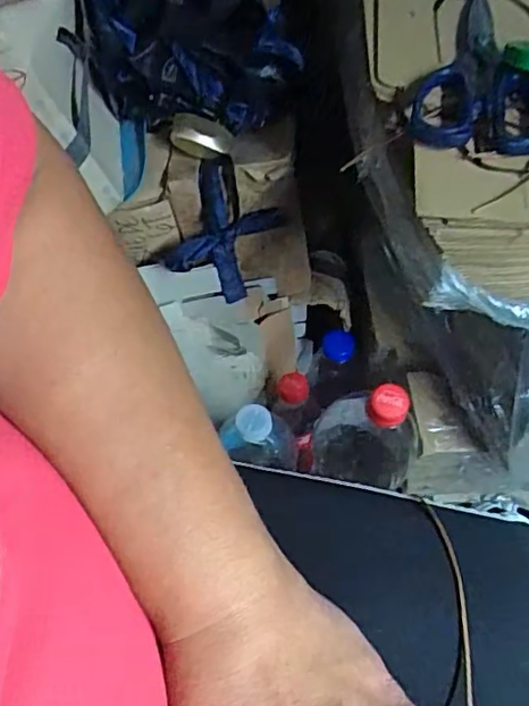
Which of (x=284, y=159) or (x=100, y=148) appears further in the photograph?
(x=100, y=148)

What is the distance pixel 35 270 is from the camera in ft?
0.777

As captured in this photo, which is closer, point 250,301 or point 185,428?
point 185,428

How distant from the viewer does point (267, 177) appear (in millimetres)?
526

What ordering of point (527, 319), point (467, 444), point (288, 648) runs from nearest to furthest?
point (288, 648) < point (527, 319) < point (467, 444)

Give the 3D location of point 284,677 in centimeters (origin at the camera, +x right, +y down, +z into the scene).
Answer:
(0.7, 11.6, 21.8)

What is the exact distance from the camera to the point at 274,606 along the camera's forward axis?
22.9 cm

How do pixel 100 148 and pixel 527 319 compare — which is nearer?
pixel 527 319

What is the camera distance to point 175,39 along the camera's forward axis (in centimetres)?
50.5

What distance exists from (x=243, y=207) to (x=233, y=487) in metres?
0.357

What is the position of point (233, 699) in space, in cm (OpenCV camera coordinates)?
(-1.1, 12.2, 21.3)

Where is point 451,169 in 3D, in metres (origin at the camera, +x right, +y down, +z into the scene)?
(0.109, -0.106, 0.384)

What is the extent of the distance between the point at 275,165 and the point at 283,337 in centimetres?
19.0

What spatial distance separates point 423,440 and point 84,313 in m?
0.394

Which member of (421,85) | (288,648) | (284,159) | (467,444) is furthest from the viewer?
(467,444)

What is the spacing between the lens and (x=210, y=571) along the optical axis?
0.735 ft

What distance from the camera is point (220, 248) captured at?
1.826 feet

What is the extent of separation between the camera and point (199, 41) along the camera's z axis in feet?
1.667

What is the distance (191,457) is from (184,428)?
1.2cm

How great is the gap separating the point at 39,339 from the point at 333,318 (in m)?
0.448

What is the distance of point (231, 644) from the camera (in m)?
0.220

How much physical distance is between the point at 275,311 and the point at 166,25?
0.262 m

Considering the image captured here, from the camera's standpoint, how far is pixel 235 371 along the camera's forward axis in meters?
0.644
